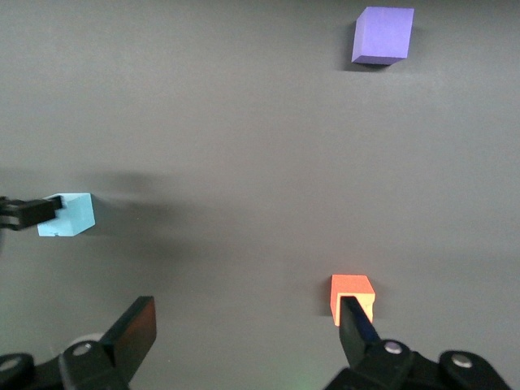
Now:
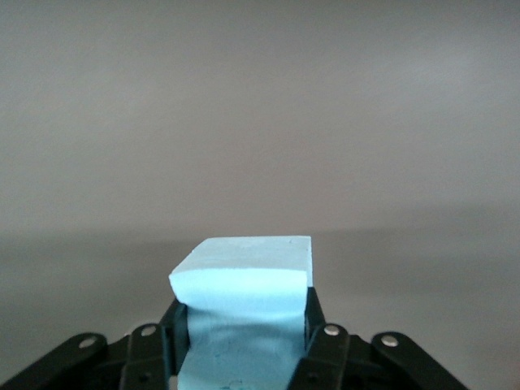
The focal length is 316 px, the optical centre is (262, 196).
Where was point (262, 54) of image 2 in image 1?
[153, 44]
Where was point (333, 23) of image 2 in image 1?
[200, 27]
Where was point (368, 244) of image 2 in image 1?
[219, 178]
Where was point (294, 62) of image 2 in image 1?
[174, 51]
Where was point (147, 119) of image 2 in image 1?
[79, 80]
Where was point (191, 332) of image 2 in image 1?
moved
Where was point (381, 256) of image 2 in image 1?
[227, 187]
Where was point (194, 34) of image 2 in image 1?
[110, 26]
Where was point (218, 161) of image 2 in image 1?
[124, 113]
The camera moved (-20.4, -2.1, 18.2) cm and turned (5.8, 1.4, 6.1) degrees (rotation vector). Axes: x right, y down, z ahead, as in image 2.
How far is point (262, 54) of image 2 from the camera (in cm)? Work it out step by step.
Match in image 1: (153, 44)
Lens distortion: small
Without the rotation = (153, 44) rotated by (-5.8, -1.4, -6.1) degrees = (135, 93)
Shift in x = 135 - 262 = -127 px
Pixels from centre = 135 - 262 = -127 px
Depth = (focal length · move right - pixels from centre · move ahead) / shift = (316 · (-20.4) - (-127) · 18.2) / (-127) = (-6446.4 - (-2311.4)) / (-127) = -4135 / (-127) = 32.6 cm
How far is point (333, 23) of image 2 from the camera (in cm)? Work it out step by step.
Match in image 1: (200, 27)
Lens distortion: small
Without the rotation = (200, 27) rotated by (-5.8, -1.4, -6.1) degrees = (180, 73)
Shift in x = 180 - 333 = -153 px
Pixels from centre = 180 - 262 = -82 px
Depth = (focal length · move right - pixels from centre · move ahead) / shift = (316 · (-20.4) - (-82) · 18.2) / (-153) = (-6446.4 - (-1492.4)) / (-153) = -4954 / (-153) = 32.4 cm
